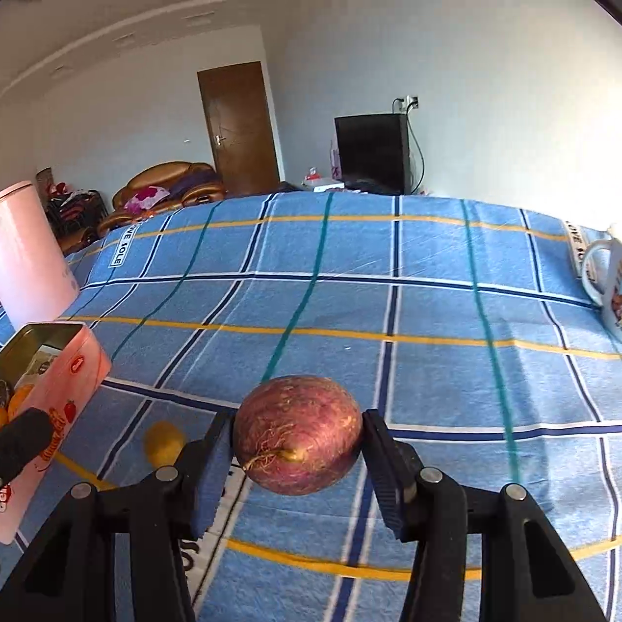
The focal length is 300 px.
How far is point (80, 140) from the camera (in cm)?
260.1
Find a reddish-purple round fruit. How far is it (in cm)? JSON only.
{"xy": [298, 434], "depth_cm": 9.0}
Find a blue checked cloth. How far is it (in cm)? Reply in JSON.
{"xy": [391, 304], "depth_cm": 24.3}
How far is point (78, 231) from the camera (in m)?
2.728
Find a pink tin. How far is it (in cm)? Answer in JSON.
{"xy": [63, 393], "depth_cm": 17.8}
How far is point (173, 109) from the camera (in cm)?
287.7
